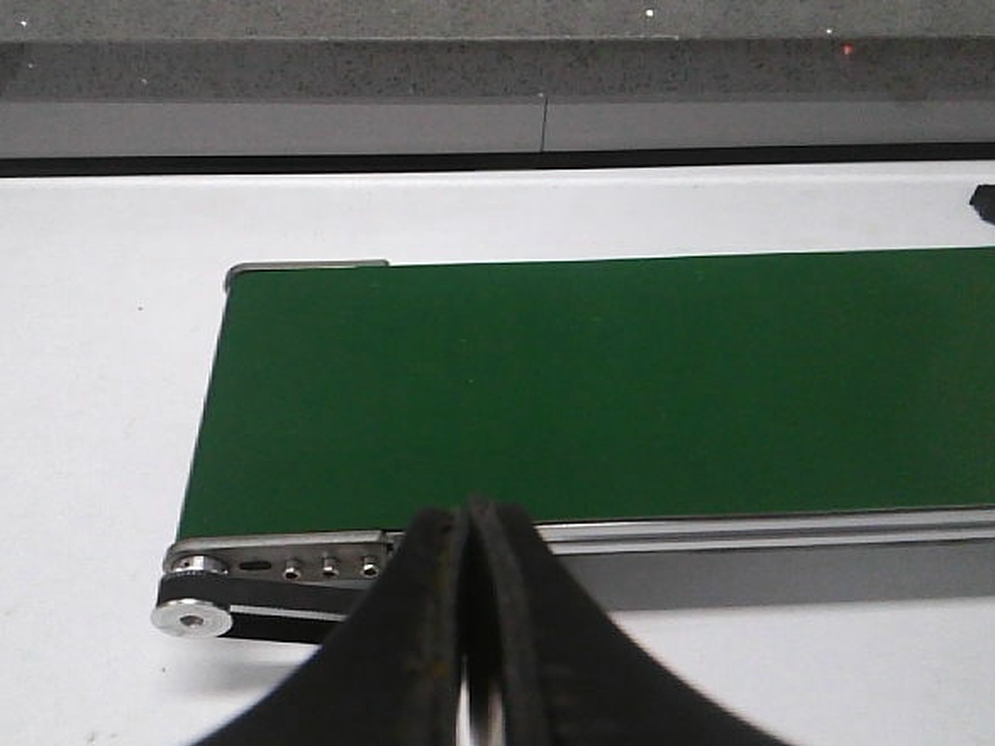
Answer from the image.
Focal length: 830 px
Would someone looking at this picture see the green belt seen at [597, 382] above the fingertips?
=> Yes.
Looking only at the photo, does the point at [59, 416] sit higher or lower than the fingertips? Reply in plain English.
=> In the photo, the point at [59, 416] appears higher than the fingertips.
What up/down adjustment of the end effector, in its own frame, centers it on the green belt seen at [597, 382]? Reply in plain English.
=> The up/down offset of the green belt seen at [597, 382] from the tool axis, in the gripper's frame, is 5.9 centimeters down.
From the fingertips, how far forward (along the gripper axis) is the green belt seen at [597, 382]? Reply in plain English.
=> Measured along the approach axis, the fingertips are short of the green belt seen at [597, 382] by 24.0 centimeters.
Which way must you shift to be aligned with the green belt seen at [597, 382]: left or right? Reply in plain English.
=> To bring the tool in line with the green belt seen at [597, 382], nudge it right.
